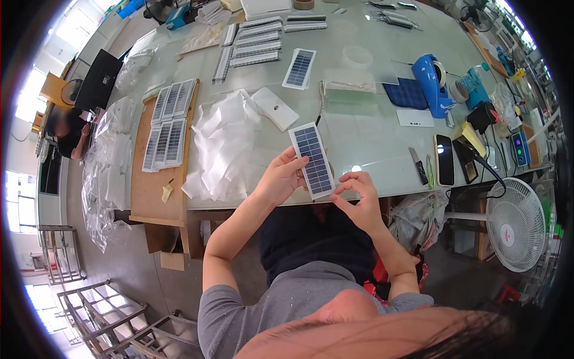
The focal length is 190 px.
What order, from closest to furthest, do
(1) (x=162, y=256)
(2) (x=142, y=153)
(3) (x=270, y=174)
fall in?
(3) (x=270, y=174) → (2) (x=142, y=153) → (1) (x=162, y=256)

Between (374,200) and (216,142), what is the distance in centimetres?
38.6

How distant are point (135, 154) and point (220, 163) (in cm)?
43.6

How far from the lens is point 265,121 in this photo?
488 millimetres

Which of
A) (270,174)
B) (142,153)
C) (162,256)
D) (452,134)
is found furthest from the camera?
(162,256)

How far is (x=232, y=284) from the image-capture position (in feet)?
0.964

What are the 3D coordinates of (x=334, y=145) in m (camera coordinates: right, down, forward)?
(0.124, -0.096, 0.474)

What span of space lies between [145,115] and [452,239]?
7.214 feet

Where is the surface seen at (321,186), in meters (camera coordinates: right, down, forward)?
(0.065, 0.009, 0.358)

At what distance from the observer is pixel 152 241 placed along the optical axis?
0.948 m

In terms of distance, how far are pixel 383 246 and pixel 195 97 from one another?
692mm

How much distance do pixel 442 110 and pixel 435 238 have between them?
74.5 centimetres

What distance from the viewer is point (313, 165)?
0.349 m

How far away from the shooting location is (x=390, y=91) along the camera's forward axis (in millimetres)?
466

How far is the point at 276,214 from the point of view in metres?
0.640

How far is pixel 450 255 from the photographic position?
1.057m

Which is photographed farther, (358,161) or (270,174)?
(358,161)

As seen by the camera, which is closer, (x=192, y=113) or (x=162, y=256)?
(x=192, y=113)

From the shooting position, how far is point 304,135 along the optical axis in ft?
1.103

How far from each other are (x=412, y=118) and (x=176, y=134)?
0.730m

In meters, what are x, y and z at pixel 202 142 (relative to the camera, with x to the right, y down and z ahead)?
(-0.227, -0.104, 0.445)

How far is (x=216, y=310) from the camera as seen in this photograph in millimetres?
209
